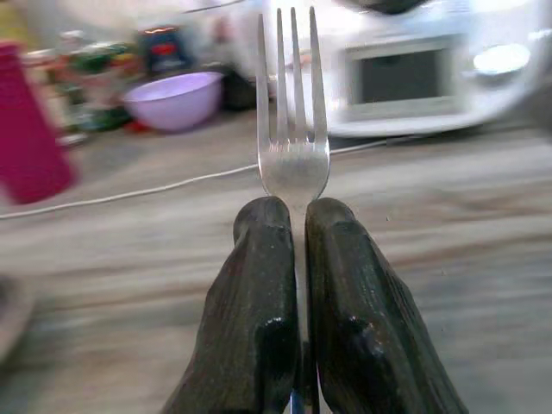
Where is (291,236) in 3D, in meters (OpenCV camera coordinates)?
(0.004, 0.008, 0.078)

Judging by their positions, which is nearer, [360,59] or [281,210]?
[281,210]

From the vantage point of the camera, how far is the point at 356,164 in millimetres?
364

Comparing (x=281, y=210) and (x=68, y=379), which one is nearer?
(x=281, y=210)

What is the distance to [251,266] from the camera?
0.07m

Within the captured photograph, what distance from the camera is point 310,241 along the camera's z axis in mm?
83

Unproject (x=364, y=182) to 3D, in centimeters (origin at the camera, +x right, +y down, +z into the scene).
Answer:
(8.4, -1.7, 33.0)

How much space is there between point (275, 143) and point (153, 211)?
25.4cm

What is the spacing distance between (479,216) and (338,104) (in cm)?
18.0

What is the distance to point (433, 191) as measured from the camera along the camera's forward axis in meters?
0.30

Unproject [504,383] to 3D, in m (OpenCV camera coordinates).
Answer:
(0.102, 0.081, 0.154)

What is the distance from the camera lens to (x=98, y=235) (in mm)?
324

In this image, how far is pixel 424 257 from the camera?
0.23 meters

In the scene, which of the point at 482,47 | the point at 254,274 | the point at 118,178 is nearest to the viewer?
the point at 254,274

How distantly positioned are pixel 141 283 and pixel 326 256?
8.65 inches

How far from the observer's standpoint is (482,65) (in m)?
0.34

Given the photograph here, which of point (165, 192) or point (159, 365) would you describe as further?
point (165, 192)

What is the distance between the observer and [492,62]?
33.5 cm

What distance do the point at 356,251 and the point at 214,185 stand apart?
0.32 meters

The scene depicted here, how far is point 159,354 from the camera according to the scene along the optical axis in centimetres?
19.7

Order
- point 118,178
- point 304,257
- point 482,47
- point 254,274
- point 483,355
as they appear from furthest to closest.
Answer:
point 118,178, point 482,47, point 483,355, point 304,257, point 254,274

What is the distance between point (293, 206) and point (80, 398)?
0.538ft

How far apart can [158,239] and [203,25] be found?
445mm
